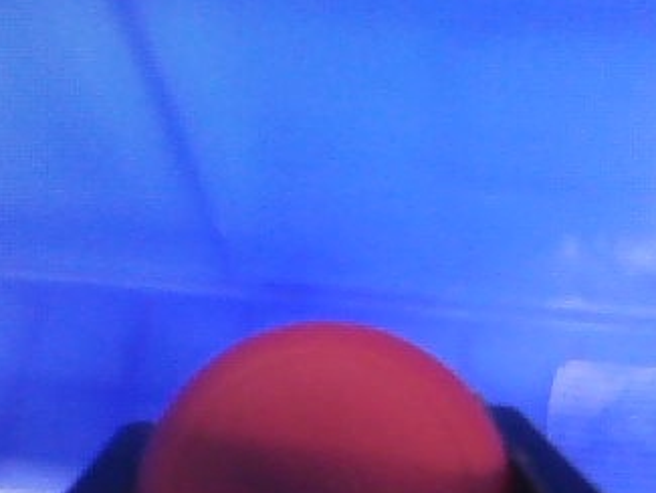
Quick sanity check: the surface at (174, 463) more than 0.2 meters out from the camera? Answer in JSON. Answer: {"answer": false}
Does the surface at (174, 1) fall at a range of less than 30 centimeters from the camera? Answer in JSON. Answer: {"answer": true}
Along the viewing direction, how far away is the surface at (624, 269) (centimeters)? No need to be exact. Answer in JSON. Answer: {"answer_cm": 18}
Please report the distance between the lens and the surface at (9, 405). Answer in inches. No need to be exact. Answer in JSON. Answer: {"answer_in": 8}
